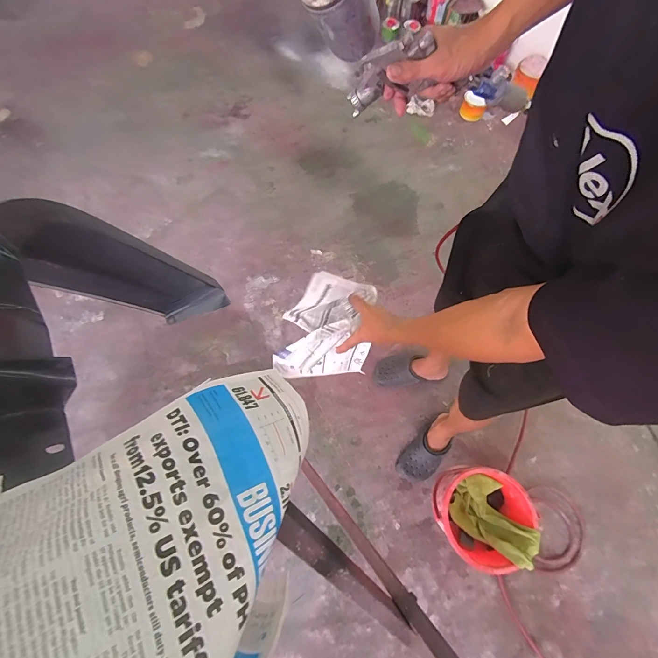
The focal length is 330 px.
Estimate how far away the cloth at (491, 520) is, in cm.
92.6
